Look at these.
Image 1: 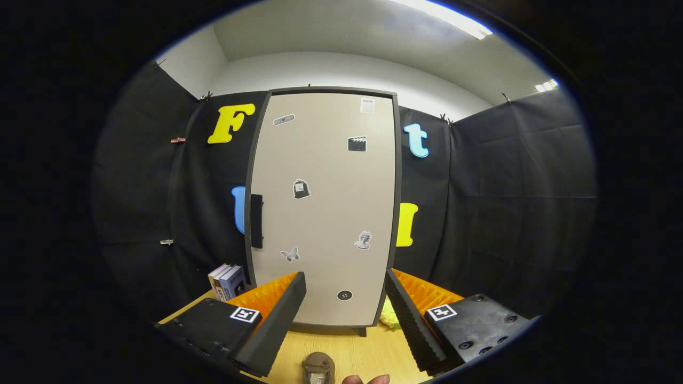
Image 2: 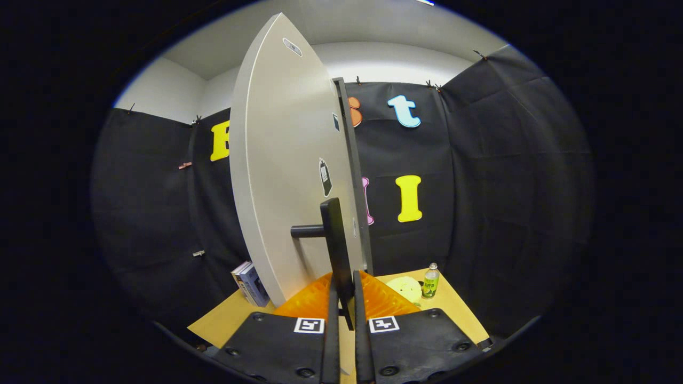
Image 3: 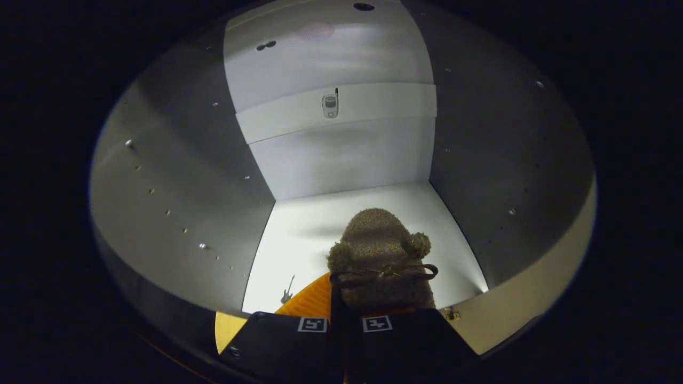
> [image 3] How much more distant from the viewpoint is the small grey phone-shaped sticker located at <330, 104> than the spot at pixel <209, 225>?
68 mm
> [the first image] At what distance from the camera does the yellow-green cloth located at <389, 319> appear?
457 mm
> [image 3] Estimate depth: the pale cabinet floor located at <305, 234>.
271 mm
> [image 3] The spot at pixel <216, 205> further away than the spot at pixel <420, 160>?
no
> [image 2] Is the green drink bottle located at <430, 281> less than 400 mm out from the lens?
yes
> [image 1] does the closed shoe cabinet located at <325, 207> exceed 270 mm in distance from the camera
yes
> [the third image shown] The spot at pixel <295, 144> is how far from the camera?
280 mm
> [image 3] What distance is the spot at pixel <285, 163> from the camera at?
305 mm
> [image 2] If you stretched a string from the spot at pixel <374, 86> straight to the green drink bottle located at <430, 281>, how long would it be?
1374 mm
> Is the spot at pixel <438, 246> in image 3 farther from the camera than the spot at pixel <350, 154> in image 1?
no
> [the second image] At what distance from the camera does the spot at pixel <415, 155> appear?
1083 mm
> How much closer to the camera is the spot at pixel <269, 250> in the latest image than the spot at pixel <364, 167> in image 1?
155 mm
